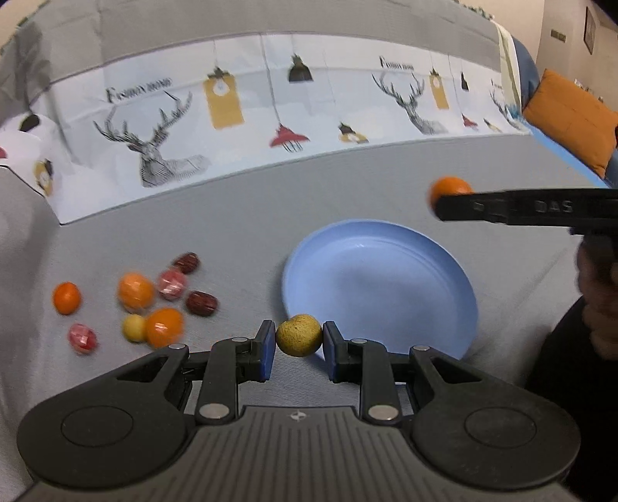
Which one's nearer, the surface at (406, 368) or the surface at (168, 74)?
the surface at (406, 368)
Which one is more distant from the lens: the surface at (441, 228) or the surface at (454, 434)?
the surface at (441, 228)
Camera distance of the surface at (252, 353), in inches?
4.1 inches
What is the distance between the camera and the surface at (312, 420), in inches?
2.3 inches
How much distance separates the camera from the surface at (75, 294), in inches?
9.8 inches
